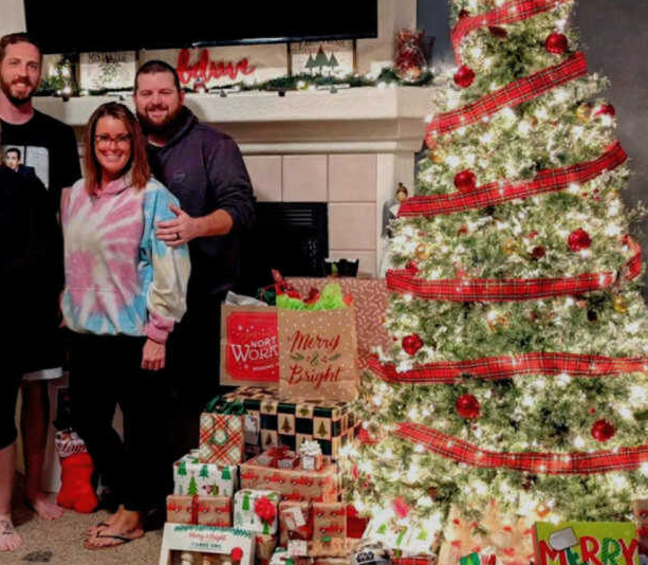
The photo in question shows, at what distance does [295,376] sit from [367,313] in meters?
0.41

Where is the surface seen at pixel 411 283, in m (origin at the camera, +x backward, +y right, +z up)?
(-2.87, 0.26, 0.00)

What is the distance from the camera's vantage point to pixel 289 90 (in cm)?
409

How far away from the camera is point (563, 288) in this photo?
2737mm

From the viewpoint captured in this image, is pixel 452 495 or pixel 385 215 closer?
pixel 452 495

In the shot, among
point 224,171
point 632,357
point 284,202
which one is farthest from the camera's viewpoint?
point 284,202

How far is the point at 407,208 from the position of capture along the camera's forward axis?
293cm

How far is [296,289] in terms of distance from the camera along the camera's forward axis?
356 cm

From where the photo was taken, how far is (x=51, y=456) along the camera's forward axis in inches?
144

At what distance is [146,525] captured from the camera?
3.38 metres

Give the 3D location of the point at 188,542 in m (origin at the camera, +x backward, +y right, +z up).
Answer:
(-2.80, -0.38, -0.73)

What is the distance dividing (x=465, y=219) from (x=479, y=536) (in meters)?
0.90

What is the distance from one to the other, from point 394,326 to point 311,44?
1.74 metres

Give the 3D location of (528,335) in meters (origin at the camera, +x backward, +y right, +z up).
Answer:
(-2.76, 0.57, -0.15)

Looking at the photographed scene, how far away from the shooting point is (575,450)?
2732 millimetres

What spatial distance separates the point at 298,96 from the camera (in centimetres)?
405

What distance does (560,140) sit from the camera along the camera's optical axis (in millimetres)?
2800

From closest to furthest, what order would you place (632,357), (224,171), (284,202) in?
(632,357) → (224,171) → (284,202)

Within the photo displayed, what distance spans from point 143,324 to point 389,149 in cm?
143

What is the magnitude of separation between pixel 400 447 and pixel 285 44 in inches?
81.5

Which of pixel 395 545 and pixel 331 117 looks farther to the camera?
pixel 331 117

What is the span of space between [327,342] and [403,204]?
511 millimetres

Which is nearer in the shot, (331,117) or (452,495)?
(452,495)
